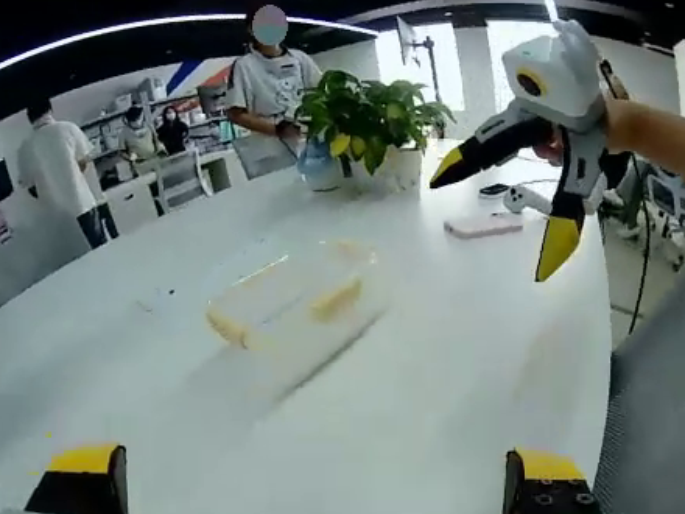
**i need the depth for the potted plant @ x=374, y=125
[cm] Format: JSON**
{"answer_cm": 71.8}

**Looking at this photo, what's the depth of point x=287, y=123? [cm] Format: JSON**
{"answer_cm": 139.4}

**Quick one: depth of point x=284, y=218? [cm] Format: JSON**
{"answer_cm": 74.3}

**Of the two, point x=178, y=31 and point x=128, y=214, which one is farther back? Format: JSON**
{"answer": "point x=178, y=31"}

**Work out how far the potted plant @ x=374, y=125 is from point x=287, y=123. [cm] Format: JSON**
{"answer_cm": 80.4}

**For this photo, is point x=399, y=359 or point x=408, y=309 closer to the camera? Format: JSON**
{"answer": "point x=399, y=359"}

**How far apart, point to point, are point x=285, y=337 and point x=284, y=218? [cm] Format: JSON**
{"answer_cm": 50.6}

